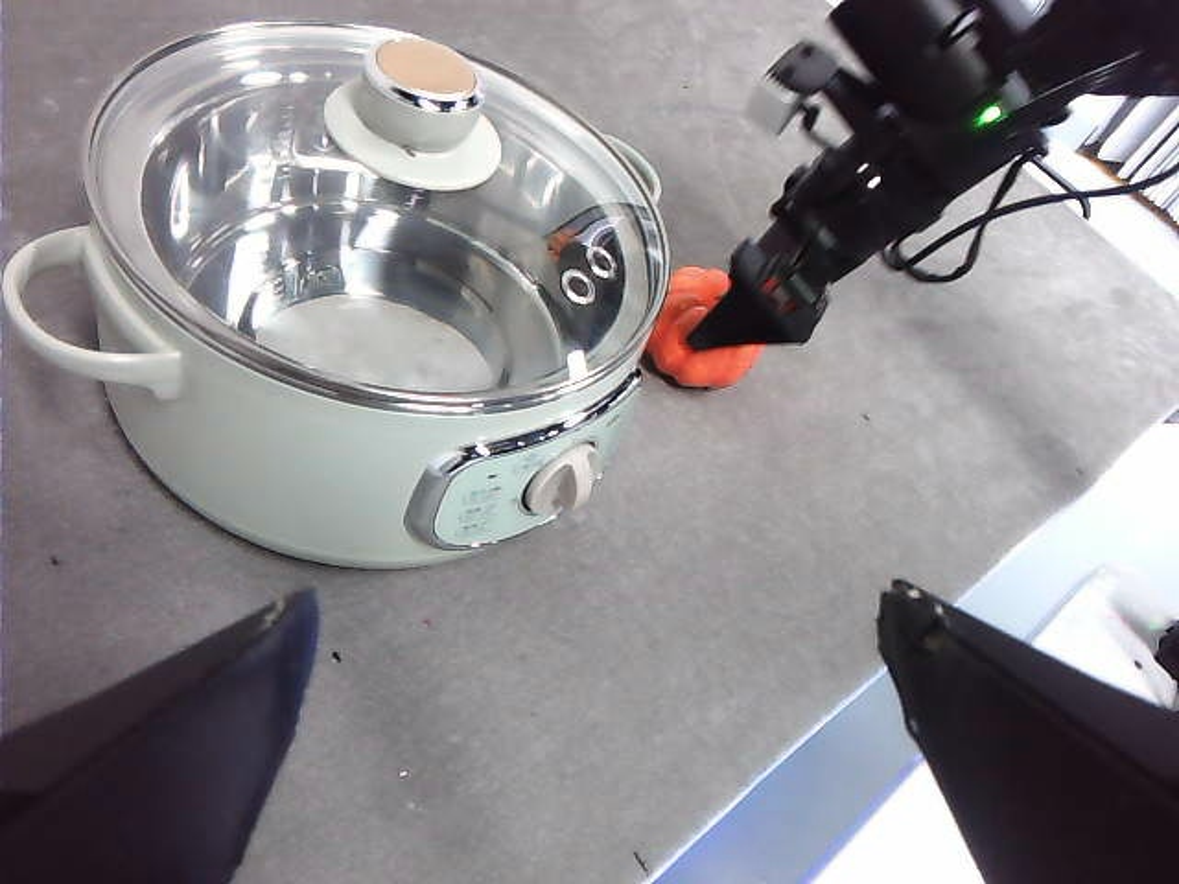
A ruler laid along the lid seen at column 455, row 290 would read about 24cm.
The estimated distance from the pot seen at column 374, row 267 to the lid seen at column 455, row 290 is 5cm.
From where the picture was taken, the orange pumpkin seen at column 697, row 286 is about 53cm away.
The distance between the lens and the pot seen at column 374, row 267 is 48cm.
